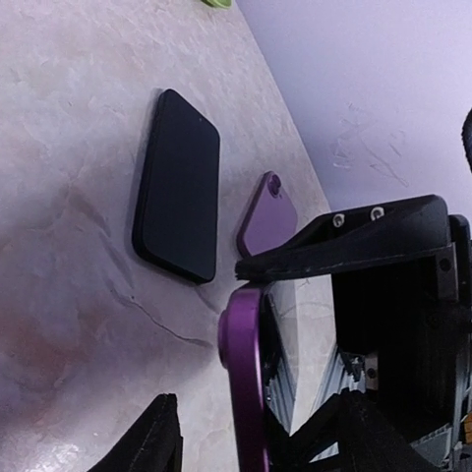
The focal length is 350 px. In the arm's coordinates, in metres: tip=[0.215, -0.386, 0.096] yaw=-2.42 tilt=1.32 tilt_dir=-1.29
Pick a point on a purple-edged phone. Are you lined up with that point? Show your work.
Purple-edged phone: pixel (259, 320)
Where the gripper would land, going straight down: (91, 410)
Gap right in the picture ~ -0.023 m (as if seen from straight overhead; perspective puts the point's pixel right of the landing spot)
Gap up in the picture ~ 0.018 m
Picture right, in the arm's axes = (cos(yaw), sin(yaw)) = (cos(-2.42), sin(-2.42)) = (-0.751, -0.661)
Picture up, in the arm's axes = (-sin(yaw), cos(yaw)) = (0.661, -0.751)
Move = gap right * picture right + gap up * picture up = -0.023 * (-0.751, -0.661) + 0.018 * (0.661, -0.751) = (0.029, 0.002) m
New position = tip + move = (0.215, -0.386) + (0.029, 0.002) = (0.244, -0.384) m
Distance to move = sqrt(0.029**2 + 0.002**2) = 0.029 m
Lined up (within 0.02 m)? 0.029 >= 0.02, so no
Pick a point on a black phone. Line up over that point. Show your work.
Black phone: pixel (173, 235)
Where the gripper would land, going straight down: (91, 410)
Gap right in the picture ~ 0.032 m
Gap up in the picture ~ 0.113 m
Picture right, in the arm's axes = (cos(yaw), sin(yaw)) = (cos(-2.42), sin(-2.42)) = (-0.751, -0.661)
Picture up, in the arm's axes = (-sin(yaw), cos(yaw)) = (0.661, -0.751)
Move = gap right * picture right + gap up * picture up = 0.032 * (-0.751, -0.661) + 0.113 * (0.661, -0.751) = (0.051, -0.106) m
New position = tip + move = (0.215, -0.386) + (0.051, -0.106) = (0.266, -0.492) m
Distance to move = sqrt(0.051**2 + (-0.106)**2) = 0.118 m
Lined up already (within 0.02 m)? 0.118 >= 0.02, so no
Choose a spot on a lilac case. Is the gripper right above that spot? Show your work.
Lilac case: pixel (269, 223)
Where the gripper would land, going straight down: (91, 410)
Gap right in the picture ~ 0.157 m
Gap up in the picture ~ 0.201 m
Picture right, in the arm's axes = (cos(yaw), sin(yaw)) = (cos(-2.42), sin(-2.42)) = (-0.751, -0.661)
Picture up, in the arm's axes = (-sin(yaw), cos(yaw)) = (0.661, -0.751)
Move = gap right * picture right + gap up * picture up = 0.157 * (-0.751, -0.661) + 0.201 * (0.661, -0.751) = (0.015, -0.255) m
New position = tip + move = (0.215, -0.386) + (0.015, -0.255) = (0.230, -0.641) m
Distance to move = sqrt(0.015**2 + (-0.255)**2) = 0.255 m
Lined up (within 0.02 m)? 0.255 >= 0.02, so no
